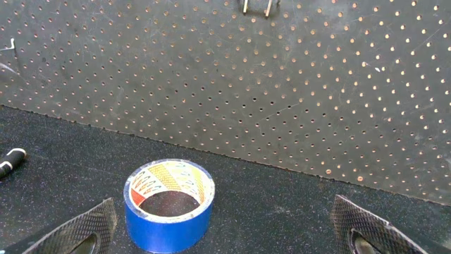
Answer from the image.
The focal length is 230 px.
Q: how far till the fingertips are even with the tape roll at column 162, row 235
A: 6.5 centimeters.
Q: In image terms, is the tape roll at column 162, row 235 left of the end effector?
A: Yes.
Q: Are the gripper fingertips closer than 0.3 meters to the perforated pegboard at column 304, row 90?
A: Yes.
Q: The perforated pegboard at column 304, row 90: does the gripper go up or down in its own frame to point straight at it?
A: Down.
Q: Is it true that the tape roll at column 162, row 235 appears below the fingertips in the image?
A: Yes.
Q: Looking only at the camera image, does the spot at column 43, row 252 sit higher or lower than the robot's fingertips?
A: Lower.
